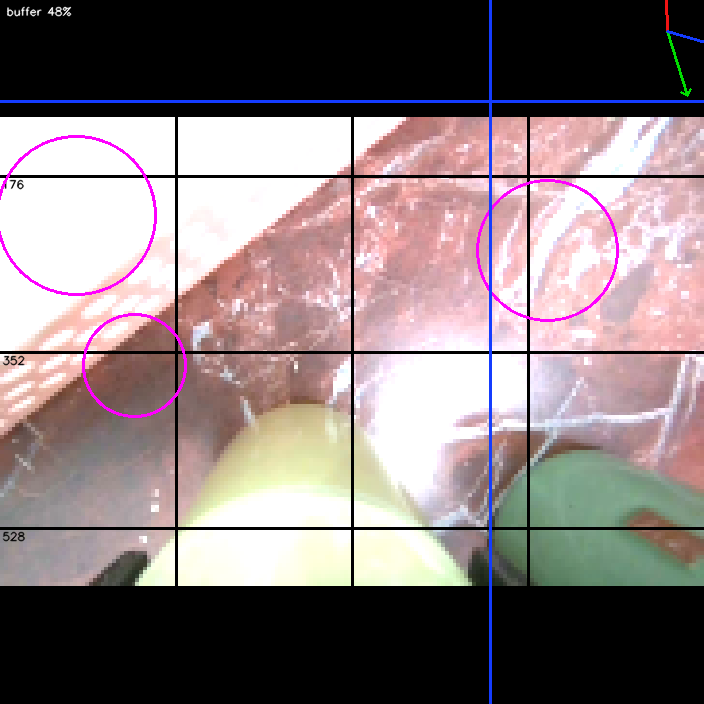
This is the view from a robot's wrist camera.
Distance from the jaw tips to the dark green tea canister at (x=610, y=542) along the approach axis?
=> 12 mm.
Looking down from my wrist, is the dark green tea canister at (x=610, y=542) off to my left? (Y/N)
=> N.
